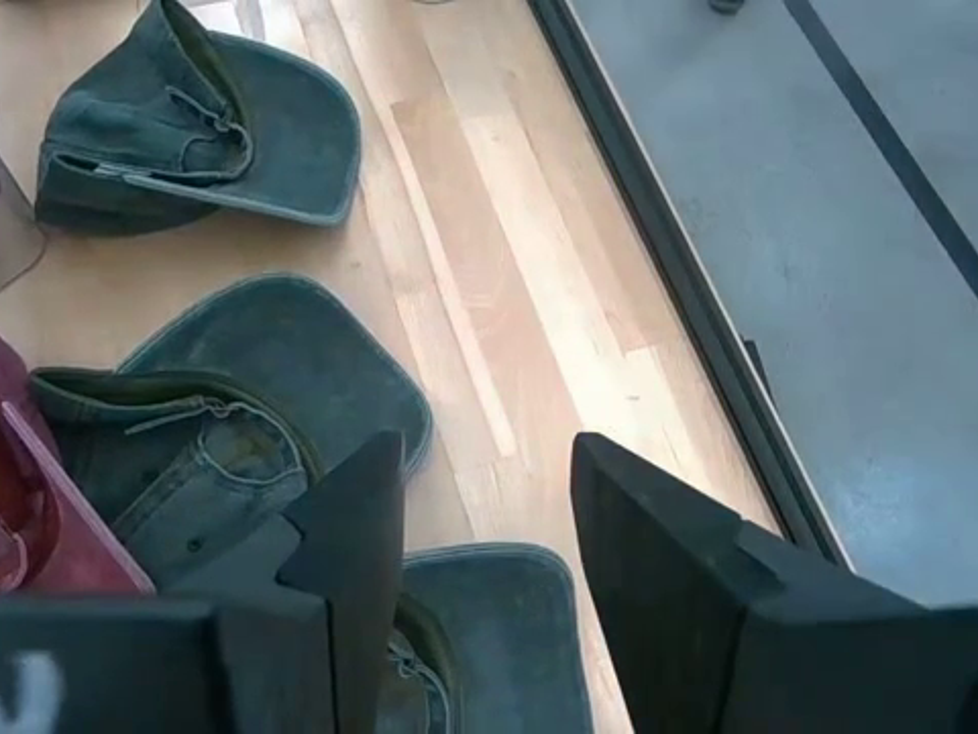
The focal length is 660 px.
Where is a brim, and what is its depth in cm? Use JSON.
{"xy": [274, 335], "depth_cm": 41.5}
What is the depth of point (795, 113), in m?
1.887
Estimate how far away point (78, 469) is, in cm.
38.0
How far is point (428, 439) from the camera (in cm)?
41.5
